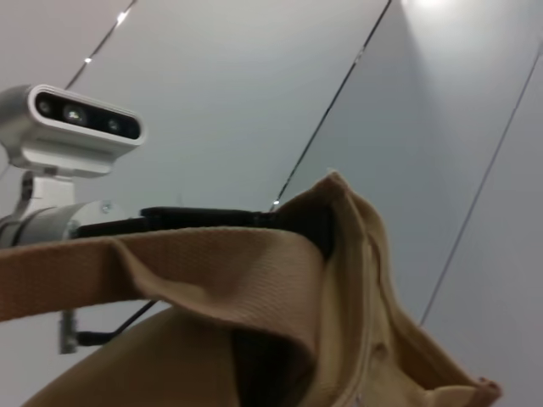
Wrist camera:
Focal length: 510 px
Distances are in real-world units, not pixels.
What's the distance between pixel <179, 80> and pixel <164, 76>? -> 28 millimetres
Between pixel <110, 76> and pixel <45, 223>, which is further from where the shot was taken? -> pixel <110, 76>
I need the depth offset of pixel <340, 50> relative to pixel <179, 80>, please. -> 216 millimetres
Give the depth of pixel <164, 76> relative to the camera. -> 845 millimetres
